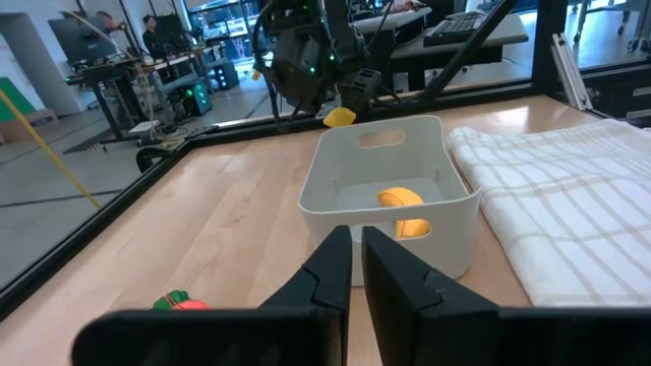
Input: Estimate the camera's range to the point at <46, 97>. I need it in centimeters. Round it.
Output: 441
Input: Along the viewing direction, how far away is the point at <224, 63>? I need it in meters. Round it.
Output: 4.61
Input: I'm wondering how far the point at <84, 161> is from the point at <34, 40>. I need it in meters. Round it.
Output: 1.84
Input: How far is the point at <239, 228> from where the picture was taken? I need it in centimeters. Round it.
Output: 41
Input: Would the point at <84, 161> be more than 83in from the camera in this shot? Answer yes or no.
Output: yes
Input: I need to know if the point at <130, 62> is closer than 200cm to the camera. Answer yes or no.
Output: no
